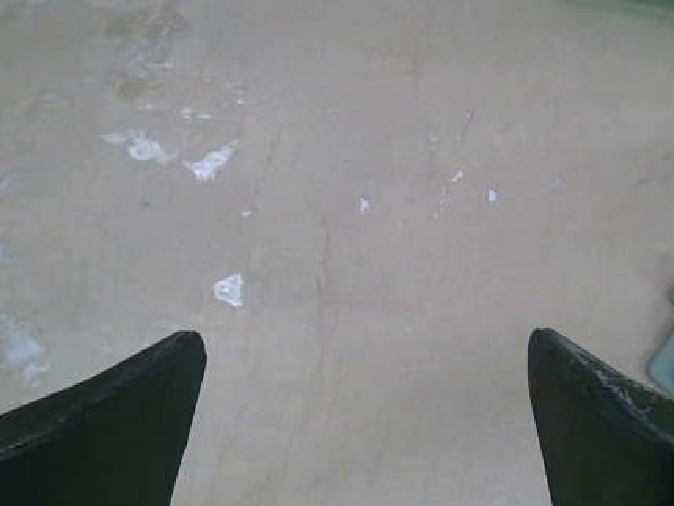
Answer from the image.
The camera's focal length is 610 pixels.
| camera-to-point at (76, 475) distance | 0.091 m |
| camera depth of the point at (489, 333) | 0.324 m |
| the point at (36, 208) range from camera | 0.343 m |
| depth to the point at (261, 168) | 0.341 m |
| sensor-to-point at (494, 43) distance | 0.346 m |
| the point at (445, 245) z distance from camera | 0.331 m |
| the point at (335, 203) depth from viewpoint | 0.337 m |
